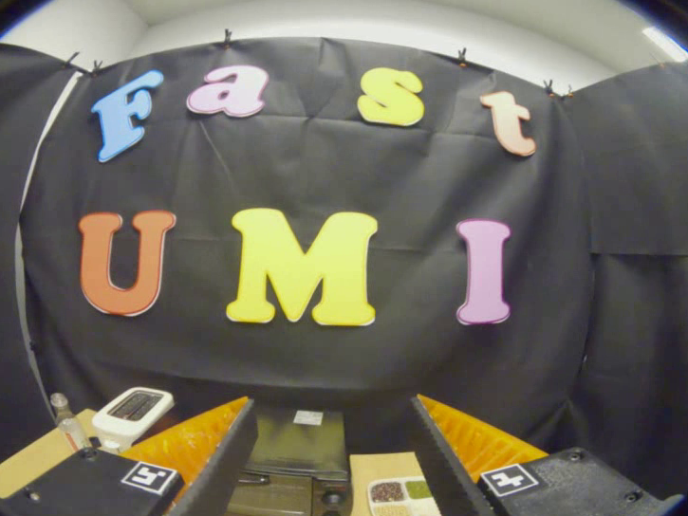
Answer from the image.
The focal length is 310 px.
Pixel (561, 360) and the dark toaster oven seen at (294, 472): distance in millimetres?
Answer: 833 mm
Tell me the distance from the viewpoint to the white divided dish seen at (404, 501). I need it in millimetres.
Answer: 381 mm
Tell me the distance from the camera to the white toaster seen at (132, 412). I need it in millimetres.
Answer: 428 mm
